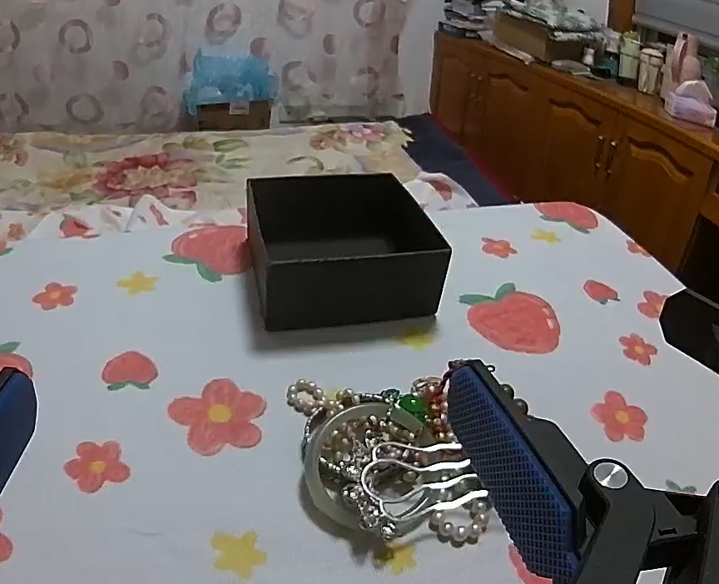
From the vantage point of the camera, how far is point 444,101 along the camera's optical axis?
2.30 meters

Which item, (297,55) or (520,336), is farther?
(297,55)

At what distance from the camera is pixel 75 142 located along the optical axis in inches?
48.63

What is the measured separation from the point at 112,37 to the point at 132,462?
6.690 feet

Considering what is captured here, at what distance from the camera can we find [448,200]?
1135 millimetres

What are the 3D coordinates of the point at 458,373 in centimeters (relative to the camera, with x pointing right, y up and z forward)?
(2.4, -1.9, 11.7)

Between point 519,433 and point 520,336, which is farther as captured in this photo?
point 520,336

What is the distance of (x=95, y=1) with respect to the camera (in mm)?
1597

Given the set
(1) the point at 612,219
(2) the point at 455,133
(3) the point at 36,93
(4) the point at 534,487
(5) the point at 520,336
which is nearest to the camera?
(4) the point at 534,487

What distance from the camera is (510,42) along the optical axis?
1.78 metres

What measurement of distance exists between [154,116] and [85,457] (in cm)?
206.4

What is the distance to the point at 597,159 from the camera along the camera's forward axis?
150.1cm

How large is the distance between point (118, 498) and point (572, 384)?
291mm

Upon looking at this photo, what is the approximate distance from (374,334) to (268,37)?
2.00 metres

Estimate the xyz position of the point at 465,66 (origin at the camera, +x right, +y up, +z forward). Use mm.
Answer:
(508, 964, 2088)

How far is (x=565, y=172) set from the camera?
1.65 meters

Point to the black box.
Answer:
(348, 250)

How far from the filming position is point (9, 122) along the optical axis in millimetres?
1725
